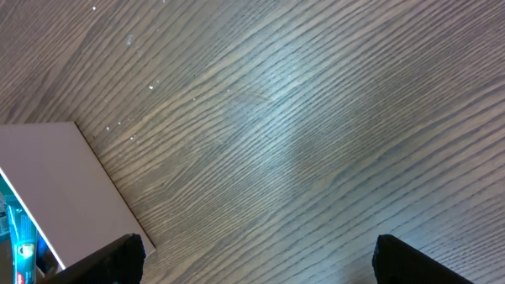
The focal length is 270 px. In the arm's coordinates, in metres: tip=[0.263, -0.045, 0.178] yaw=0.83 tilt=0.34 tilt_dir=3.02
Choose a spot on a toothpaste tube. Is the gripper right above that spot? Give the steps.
Toothpaste tube: pixel (23, 229)
Going straight down, the gripper lands at: (292, 157)
Offset right in the image ≈ -0.299 m
Offset up in the image ≈ -0.091 m
Image right, in the arm's axes = (cos(yaw), sin(yaw)) = (cos(0.83), sin(0.83)) = (0.675, 0.738)
Image up, in the arm's axes = (-sin(yaw), cos(yaw)) = (-0.738, 0.675)
Move = offset right × image right + offset up × image up = -0.299 × (0.675, 0.738) + (-0.091) × (-0.738, 0.675) = (-0.135, -0.282) m
Target = tip + move = (0.263, -0.045) + (-0.135, -0.282) = (0.128, -0.327) m
Distance to move = √((-0.135)² + (-0.282)²) = 0.313 m
Lined up (within 0.02 m)? 0.313 ≥ 0.02, so no
